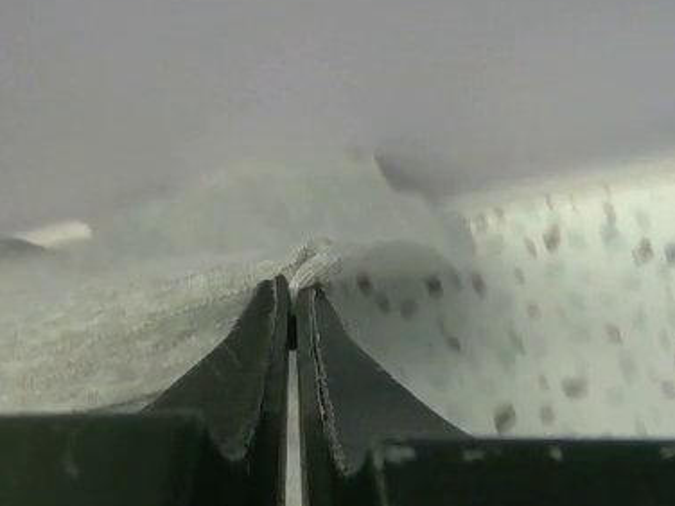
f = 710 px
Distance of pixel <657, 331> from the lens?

Roughly 55.2 centimeters

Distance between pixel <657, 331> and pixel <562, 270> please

Roughly 9.1 centimeters

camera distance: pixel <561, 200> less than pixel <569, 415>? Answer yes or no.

No

